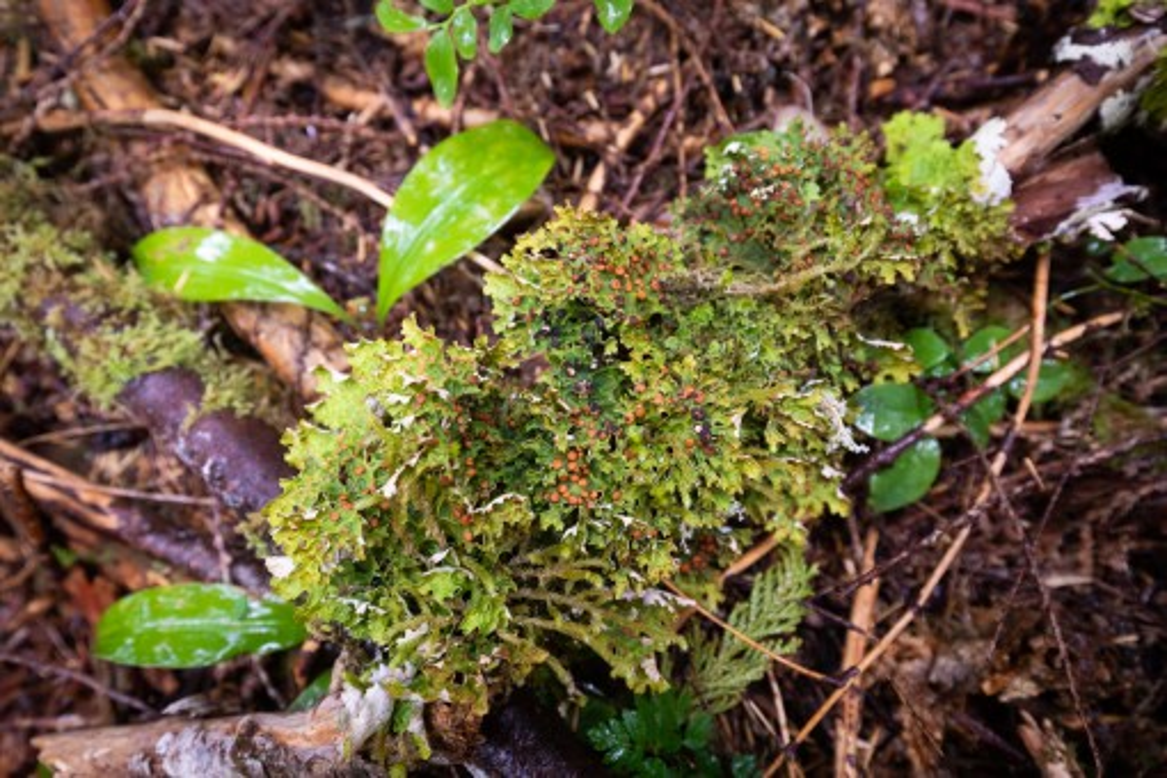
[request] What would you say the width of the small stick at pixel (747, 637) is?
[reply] 0.1 in
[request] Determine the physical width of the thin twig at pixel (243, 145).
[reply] 0.2 in
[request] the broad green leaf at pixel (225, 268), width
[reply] 1.1 in
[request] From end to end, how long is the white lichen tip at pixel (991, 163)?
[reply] 1.2 in
